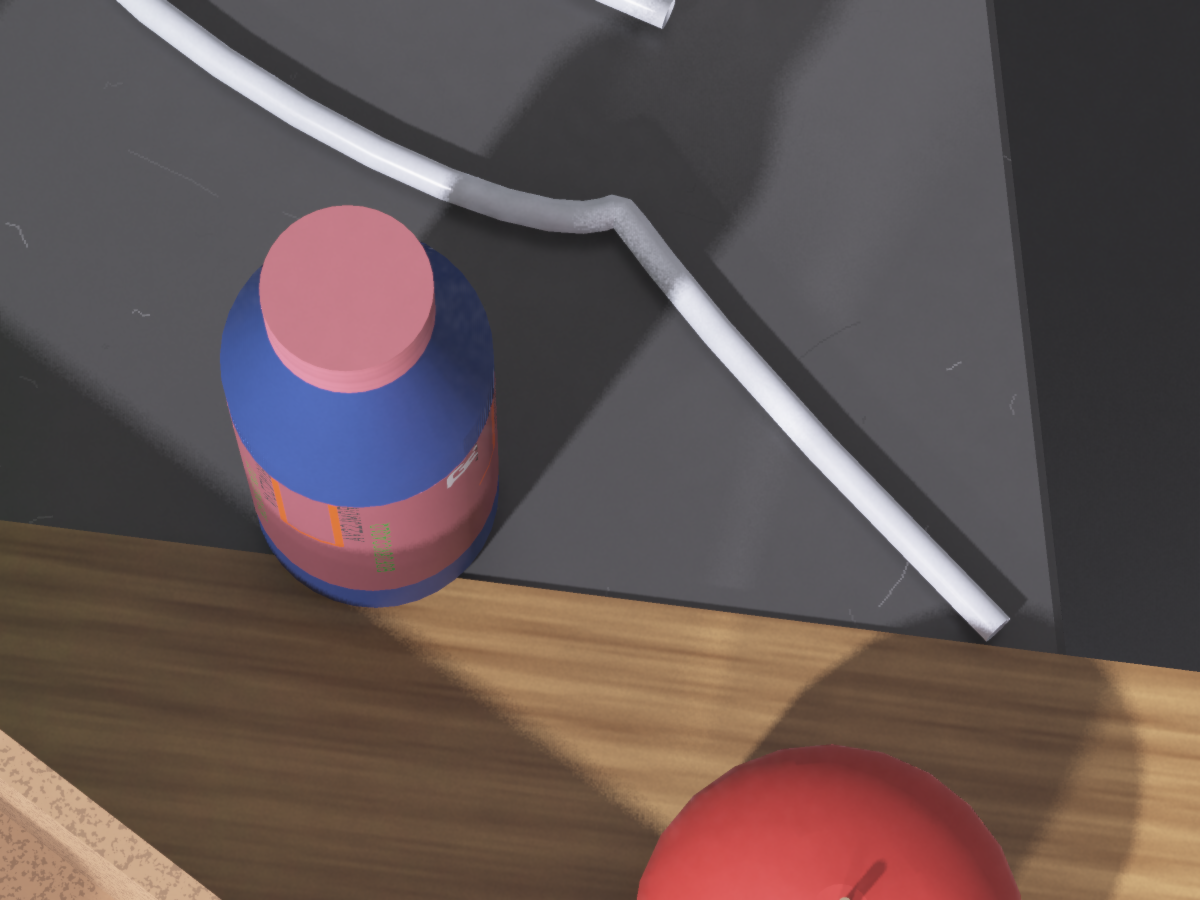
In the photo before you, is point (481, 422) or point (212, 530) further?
point (212, 530)

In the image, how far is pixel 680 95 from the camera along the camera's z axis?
33.15 inches

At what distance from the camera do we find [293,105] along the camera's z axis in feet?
2.73

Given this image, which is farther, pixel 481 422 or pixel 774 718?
pixel 774 718

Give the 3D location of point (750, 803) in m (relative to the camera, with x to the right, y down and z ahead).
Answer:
(0.028, 0.065, 0.739)

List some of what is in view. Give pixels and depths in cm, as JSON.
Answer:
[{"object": "bottle", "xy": [364, 408], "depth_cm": 70.3}]

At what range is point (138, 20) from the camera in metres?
0.84

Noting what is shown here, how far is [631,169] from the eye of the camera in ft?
2.75

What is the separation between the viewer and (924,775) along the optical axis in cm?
75.1

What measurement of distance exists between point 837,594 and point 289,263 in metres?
0.17

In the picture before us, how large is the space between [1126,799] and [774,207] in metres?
0.14

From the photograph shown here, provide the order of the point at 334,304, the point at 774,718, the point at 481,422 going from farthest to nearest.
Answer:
the point at 774,718
the point at 481,422
the point at 334,304

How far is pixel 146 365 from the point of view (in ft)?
2.71

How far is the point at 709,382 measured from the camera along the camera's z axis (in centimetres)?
82.5

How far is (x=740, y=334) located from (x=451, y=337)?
122 mm

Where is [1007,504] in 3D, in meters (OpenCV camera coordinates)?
(0.083, 0.011, 0.819)

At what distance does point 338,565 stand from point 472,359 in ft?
0.25

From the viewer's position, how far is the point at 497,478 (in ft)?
2.62
